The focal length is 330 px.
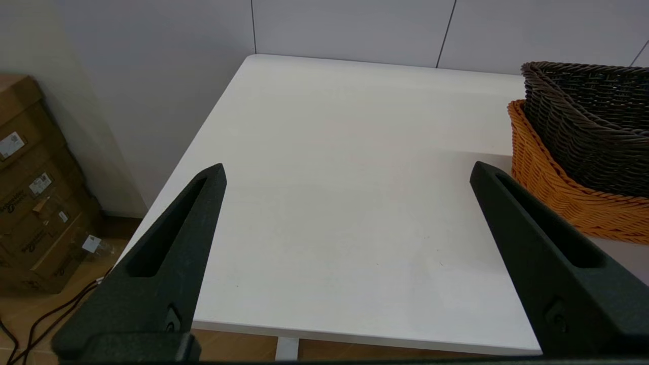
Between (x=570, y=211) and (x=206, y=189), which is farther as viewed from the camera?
(x=570, y=211)

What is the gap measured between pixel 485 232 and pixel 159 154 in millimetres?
847

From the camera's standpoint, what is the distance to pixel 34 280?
2.959 feet

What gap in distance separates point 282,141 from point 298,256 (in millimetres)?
201

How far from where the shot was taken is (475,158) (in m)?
0.477

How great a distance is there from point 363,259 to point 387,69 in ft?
1.591

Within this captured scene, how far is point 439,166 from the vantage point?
0.459 m

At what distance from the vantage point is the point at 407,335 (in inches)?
11.14

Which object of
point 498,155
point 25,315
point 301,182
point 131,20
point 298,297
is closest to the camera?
point 298,297

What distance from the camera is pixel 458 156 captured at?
1.570ft

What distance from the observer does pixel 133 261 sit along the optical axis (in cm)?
7.4

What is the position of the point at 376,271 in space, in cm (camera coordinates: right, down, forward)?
(4.7, 8.5, 32.7)

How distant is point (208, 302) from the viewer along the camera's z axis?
0.961 feet

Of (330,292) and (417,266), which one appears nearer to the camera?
(330,292)

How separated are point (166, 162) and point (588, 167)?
3.078 ft

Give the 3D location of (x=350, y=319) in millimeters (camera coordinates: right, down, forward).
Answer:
(18, 118, 290)

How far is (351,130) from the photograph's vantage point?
509 mm

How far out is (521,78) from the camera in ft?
2.309

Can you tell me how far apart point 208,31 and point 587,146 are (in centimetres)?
67.2

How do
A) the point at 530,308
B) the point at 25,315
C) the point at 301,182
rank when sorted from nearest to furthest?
1. the point at 530,308
2. the point at 301,182
3. the point at 25,315

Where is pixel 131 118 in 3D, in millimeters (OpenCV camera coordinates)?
(-503, -173, 824)

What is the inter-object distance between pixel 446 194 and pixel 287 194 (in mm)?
202

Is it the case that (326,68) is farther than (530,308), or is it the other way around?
(326,68)
